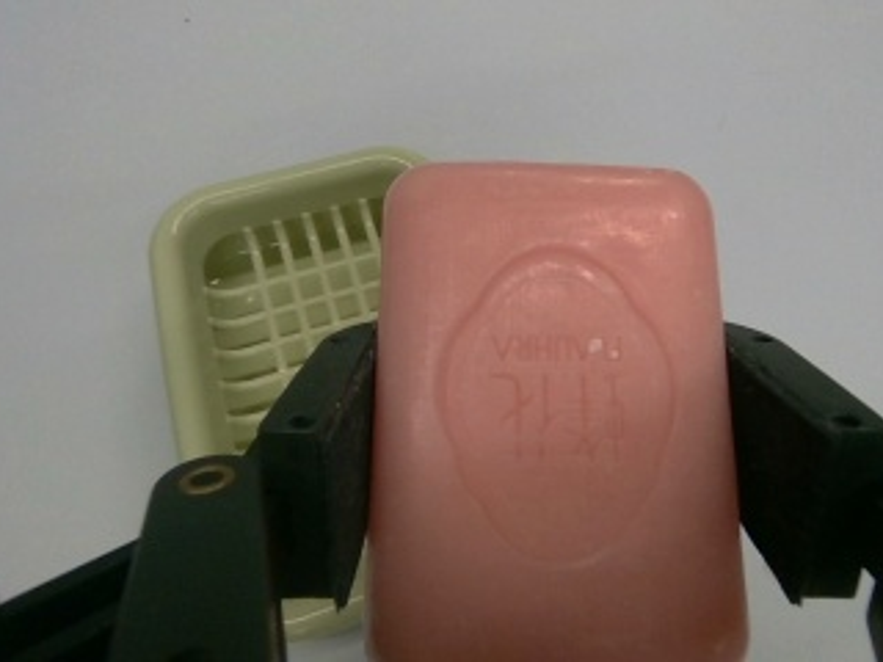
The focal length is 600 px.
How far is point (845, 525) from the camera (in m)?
0.069
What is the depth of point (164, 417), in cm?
17.3
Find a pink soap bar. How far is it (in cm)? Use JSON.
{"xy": [556, 522], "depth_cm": 7.3}
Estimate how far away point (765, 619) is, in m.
0.162
